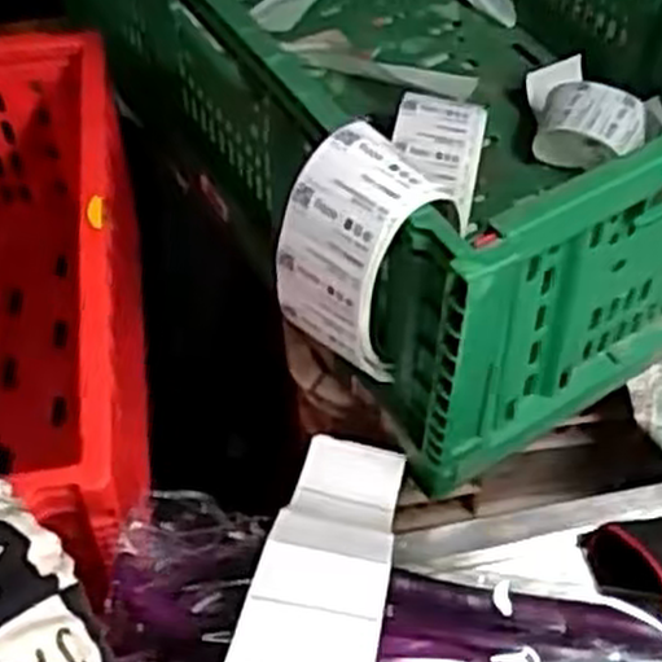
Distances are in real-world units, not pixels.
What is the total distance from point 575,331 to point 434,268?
0.16 meters

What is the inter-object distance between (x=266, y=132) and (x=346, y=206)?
0.603 feet

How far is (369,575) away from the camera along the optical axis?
19.41 inches

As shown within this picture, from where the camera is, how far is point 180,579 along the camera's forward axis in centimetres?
50.8

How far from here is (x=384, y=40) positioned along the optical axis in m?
0.96

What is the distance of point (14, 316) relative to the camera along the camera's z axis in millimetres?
947

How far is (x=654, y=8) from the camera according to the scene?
32.28 inches

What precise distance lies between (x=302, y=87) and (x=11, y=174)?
0.41 m

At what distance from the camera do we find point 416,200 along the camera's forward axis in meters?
0.53

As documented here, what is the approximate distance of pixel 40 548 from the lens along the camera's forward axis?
356 millimetres

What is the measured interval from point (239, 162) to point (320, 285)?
0.23 meters

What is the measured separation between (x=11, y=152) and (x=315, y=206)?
43.6 cm

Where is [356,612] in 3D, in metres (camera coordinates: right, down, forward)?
(0.013, 0.125, 0.473)

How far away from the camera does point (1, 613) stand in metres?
0.33

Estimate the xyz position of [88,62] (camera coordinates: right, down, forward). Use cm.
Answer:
(-18.1, -20.2, 76.4)

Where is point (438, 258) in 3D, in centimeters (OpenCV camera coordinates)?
(5.6, -3.8, 52.1)

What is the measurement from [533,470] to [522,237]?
0.37 meters

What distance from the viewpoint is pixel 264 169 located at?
2.371ft
